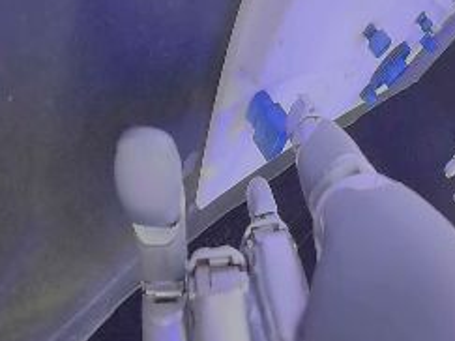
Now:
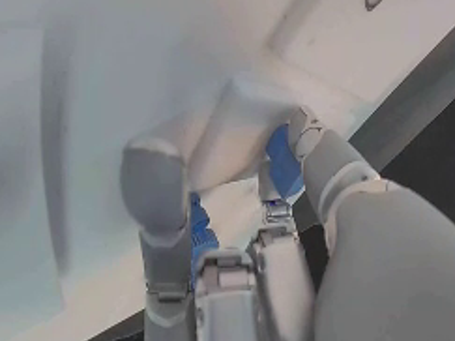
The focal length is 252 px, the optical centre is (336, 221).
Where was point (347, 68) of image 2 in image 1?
out of view
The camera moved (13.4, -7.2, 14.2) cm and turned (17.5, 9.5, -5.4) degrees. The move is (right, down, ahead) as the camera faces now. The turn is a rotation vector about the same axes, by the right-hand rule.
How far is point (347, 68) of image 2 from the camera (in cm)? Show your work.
Match in image 1: out of view, so can't triangulate
Estimated depth ≈ 12.6 cm
